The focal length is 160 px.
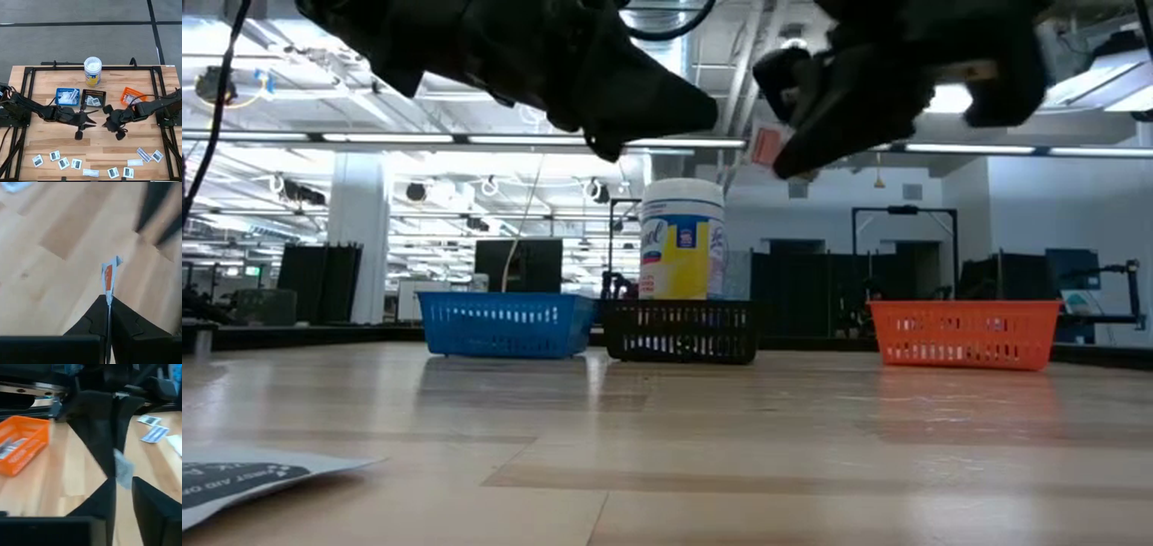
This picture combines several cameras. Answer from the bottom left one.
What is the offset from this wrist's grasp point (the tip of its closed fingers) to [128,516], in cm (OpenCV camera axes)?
(3.8, 8.1, 15.4)

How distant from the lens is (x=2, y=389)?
5.08 inches

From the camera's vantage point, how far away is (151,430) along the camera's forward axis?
1.470 feet

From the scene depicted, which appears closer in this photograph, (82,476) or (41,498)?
(41,498)

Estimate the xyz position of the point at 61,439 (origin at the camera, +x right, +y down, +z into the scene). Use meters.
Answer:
(-0.078, -0.041, 0.453)

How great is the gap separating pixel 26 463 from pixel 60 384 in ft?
0.91

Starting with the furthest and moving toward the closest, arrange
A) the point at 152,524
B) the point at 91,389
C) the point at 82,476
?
1. the point at 82,476
2. the point at 91,389
3. the point at 152,524

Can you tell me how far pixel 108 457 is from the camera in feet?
0.52

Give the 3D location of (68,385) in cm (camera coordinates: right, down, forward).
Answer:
(-1.9, -6.0, 14.5)

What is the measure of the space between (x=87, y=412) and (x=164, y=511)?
0.378ft

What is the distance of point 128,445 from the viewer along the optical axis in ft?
1.33

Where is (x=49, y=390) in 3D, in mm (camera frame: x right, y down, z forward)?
(-34, -54, 142)

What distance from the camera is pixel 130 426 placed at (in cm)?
47.5

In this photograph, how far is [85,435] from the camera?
169mm

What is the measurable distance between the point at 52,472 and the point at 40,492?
2.10 inches

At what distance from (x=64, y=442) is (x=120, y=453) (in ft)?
0.98

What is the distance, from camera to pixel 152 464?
1.134 feet

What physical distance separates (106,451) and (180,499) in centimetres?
20.1

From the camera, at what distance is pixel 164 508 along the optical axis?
2.39 inches

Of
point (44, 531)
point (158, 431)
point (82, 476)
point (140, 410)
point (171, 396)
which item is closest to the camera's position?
point (44, 531)

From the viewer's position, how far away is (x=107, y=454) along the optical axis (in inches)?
6.25

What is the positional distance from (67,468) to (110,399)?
9.51 inches

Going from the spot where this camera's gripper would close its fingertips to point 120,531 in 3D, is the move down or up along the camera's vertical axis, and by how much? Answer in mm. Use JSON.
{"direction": "down", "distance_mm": 97}

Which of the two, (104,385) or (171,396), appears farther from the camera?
(171,396)

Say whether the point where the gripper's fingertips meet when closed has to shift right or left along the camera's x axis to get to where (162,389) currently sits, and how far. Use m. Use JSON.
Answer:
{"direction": "right", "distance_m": 0.054}

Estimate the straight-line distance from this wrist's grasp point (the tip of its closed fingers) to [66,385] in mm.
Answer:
98

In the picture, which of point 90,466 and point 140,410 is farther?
point 90,466
